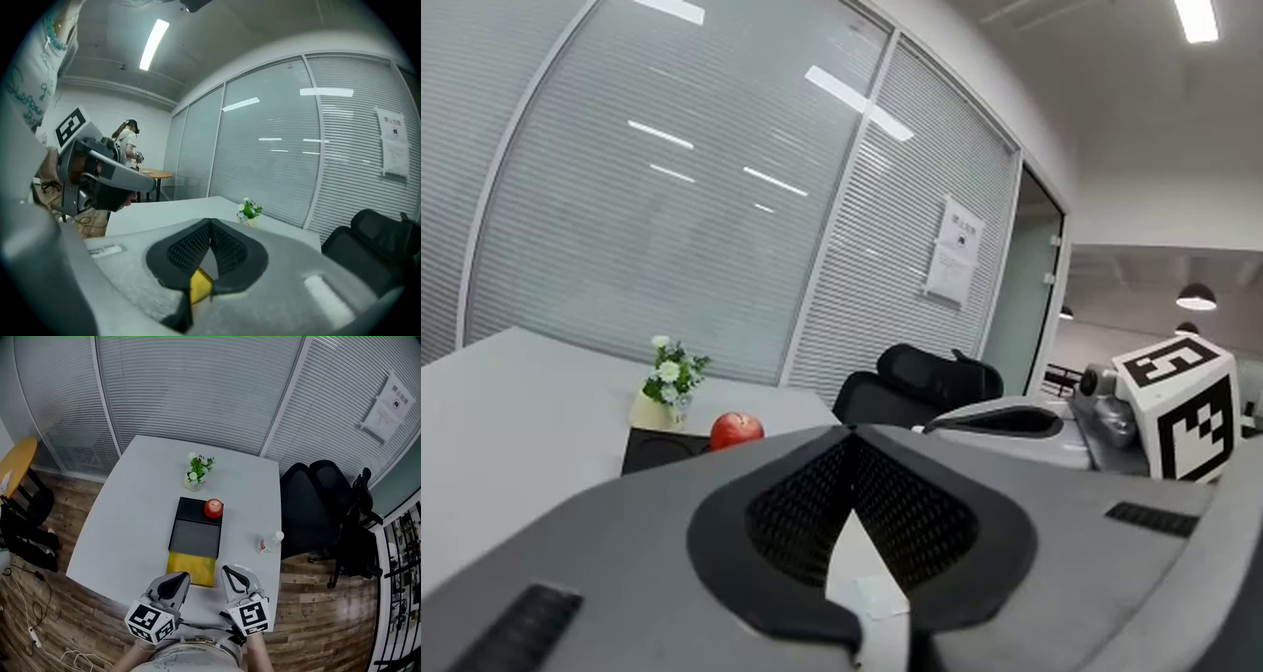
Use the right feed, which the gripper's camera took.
1. Give me the direct distance from the apple at (736, 432) to the surface at (629, 179).
(1) 38.7 cm
(2) 168.0 cm
(3) 18.6 cm
(4) 80.7 cm
4
2. i need the depth for the apple at (736, 432)
(1) 132.0 cm
(2) 239.6 cm
(3) 40.0 cm
(4) 72.7 cm
3
3. how far away is the surface at (669, 412) from the camera in this shot
(1) 51.8 cm
(2) 109.8 cm
(3) 11.5 cm
(4) 24.4 cm
1
